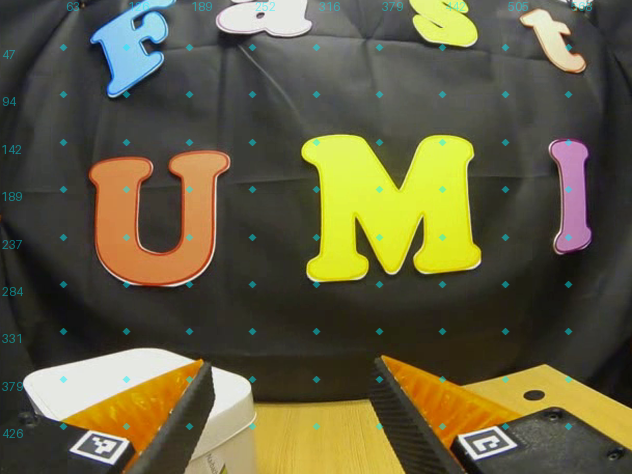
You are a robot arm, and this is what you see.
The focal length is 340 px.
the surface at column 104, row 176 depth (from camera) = 57.4cm
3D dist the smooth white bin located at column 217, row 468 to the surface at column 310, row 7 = 97.7cm
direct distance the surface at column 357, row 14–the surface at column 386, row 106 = 31.6cm
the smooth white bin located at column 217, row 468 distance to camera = 23.9cm
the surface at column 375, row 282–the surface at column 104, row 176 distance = 59.5cm
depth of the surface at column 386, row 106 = 61.5cm
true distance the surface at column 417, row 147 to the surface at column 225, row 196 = 38.6cm
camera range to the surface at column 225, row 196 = 59.3cm
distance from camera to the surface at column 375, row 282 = 60.3cm
